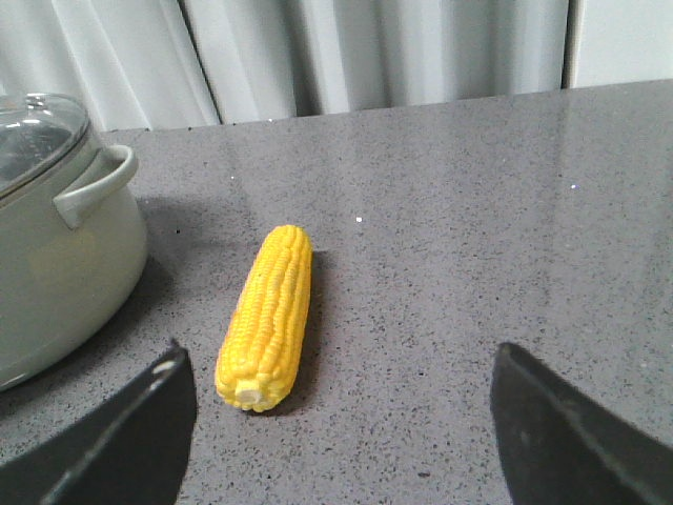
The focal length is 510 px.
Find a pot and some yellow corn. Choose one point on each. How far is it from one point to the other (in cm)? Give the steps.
Pot: at (74, 234), depth ≈ 35.3 cm
Yellow corn: at (258, 360), depth ≈ 29.6 cm
Offset across the image ≈ 15.3 cm
Depth offset = 35.3 - 29.6 = 5.7 cm
Total distance = sqrt(offset across the image^2 + depth offset^2) = sqrt(15.3^2 + 5.7^2) = 16.3 cm
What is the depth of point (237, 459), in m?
0.300
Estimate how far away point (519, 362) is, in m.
0.104
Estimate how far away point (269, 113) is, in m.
0.710
